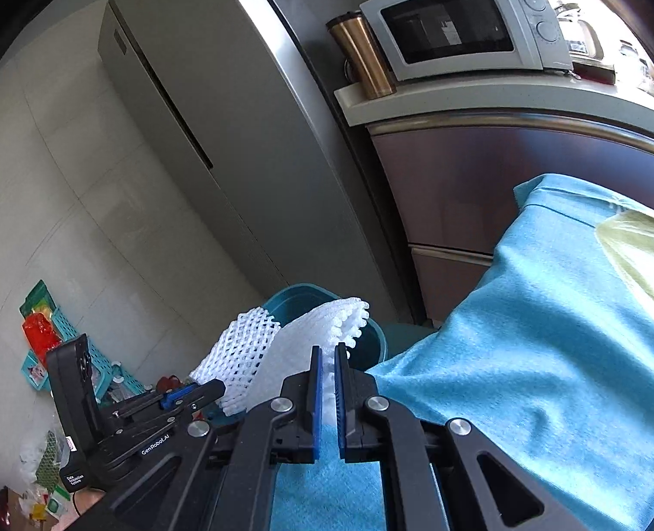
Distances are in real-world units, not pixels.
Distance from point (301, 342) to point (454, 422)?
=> 11.5 centimetres
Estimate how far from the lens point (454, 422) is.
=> 6.2 centimetres
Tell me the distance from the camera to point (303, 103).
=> 43.5 centimetres
